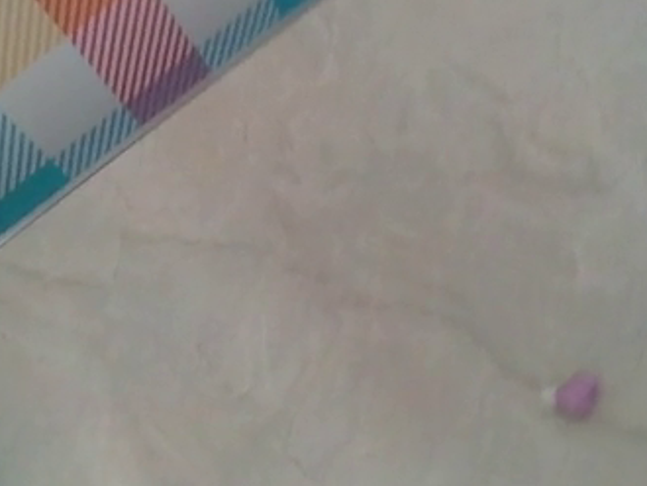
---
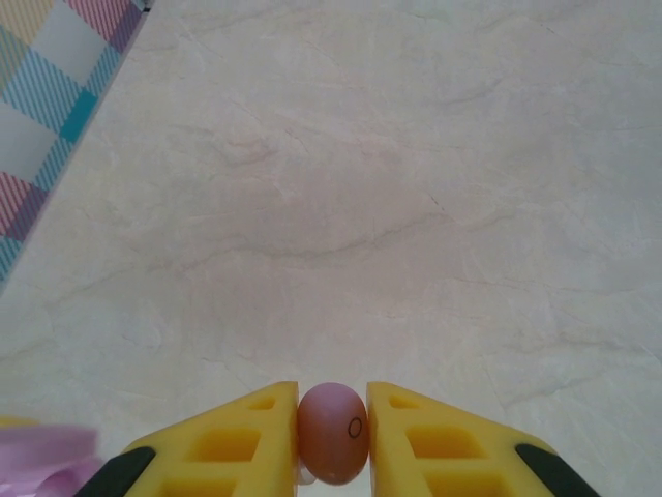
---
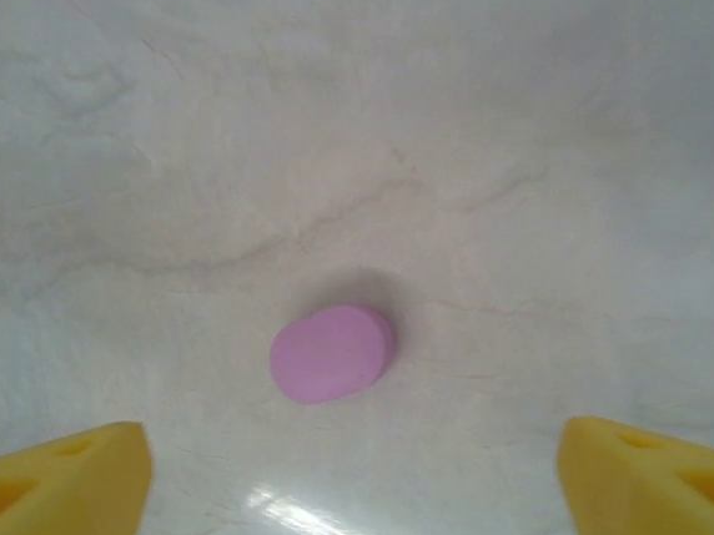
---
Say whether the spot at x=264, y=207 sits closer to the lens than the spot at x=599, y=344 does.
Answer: no
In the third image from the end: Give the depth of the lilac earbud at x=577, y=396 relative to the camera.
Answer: approximately 379 millimetres
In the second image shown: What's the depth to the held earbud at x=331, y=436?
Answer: approximately 82 millimetres
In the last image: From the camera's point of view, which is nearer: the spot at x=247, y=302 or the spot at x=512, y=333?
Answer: the spot at x=512, y=333
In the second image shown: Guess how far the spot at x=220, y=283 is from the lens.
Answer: approximately 432 millimetres
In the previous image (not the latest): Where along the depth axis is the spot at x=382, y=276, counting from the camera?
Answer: approximately 374 millimetres
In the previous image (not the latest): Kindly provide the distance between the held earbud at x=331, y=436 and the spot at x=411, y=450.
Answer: approximately 24 millimetres
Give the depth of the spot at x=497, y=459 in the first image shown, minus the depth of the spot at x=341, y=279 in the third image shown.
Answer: 138 millimetres
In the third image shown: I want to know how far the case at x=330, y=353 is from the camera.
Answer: approximately 228 millimetres
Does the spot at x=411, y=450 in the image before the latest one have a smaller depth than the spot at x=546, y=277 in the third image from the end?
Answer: yes
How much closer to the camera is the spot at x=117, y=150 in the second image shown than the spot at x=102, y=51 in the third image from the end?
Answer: 130 millimetres
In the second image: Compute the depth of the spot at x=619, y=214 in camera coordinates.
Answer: approximately 324 millimetres
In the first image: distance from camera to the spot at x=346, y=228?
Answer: approximately 512 millimetres
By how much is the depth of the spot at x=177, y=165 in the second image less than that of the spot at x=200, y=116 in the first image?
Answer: 137 millimetres
